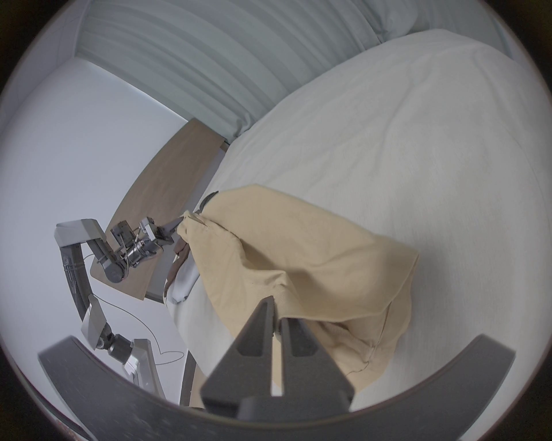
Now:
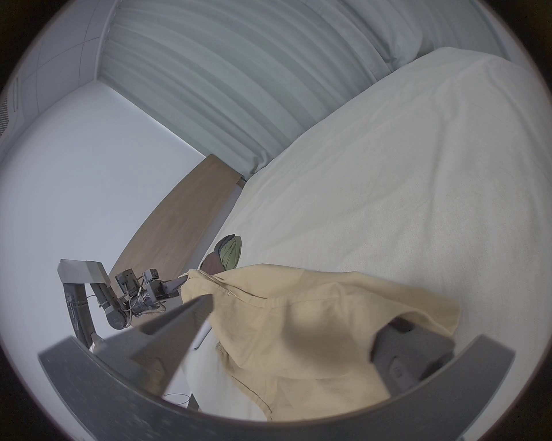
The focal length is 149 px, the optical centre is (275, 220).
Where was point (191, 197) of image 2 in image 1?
[175, 162]
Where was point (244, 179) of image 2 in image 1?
[227, 142]
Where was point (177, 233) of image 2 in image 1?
[162, 197]
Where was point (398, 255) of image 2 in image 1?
[351, 181]
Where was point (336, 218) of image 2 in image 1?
[306, 161]
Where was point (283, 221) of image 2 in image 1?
[262, 171]
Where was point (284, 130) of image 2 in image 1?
[268, 92]
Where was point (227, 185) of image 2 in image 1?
[210, 149]
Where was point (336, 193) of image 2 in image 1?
[308, 143]
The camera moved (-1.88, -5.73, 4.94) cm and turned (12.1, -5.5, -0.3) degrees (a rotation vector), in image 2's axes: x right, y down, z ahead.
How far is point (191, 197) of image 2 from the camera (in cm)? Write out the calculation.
Match in image 1: (175, 162)
Lens distortion: too large to triangulate
Depth by eye ≈ 107.4 cm
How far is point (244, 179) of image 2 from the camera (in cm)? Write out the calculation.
Match in image 1: (227, 142)
Lens distortion: too large to triangulate
Depth by eye ≈ 148.8 cm
